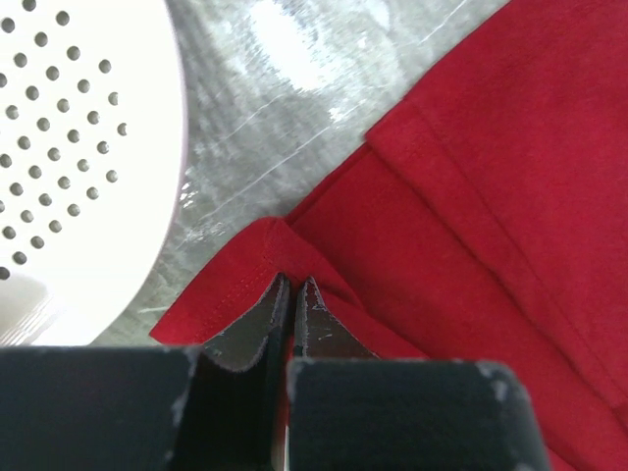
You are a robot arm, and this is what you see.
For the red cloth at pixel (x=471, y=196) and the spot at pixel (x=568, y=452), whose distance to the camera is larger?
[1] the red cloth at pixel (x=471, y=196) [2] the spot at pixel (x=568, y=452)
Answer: [2]
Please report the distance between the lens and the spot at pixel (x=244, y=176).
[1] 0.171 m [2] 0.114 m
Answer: [1]
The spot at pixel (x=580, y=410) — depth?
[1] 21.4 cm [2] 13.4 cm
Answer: [1]
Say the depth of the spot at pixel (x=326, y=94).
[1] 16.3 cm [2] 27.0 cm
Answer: [1]
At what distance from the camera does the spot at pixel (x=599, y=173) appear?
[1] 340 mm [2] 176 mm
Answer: [2]
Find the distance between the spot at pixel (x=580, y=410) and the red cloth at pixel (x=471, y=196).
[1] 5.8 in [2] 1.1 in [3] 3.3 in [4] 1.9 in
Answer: [1]
